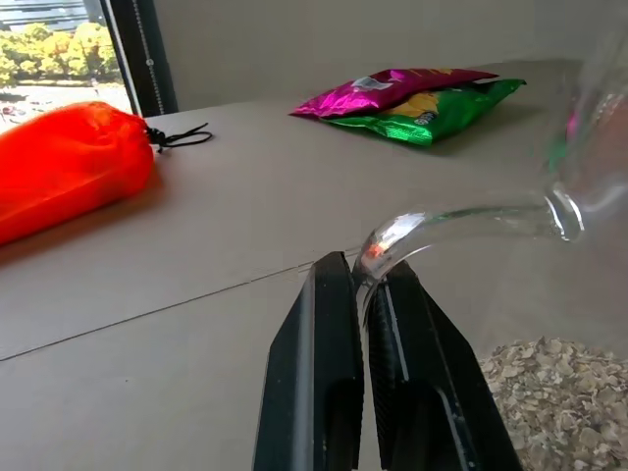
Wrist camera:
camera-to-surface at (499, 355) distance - 15.5 cm
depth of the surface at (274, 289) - 20.0 cm
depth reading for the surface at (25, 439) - 13.8 cm
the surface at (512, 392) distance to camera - 14.1 cm
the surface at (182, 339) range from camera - 17.6 cm
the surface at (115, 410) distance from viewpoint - 14.6 cm
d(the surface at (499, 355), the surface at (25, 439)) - 18.3 cm
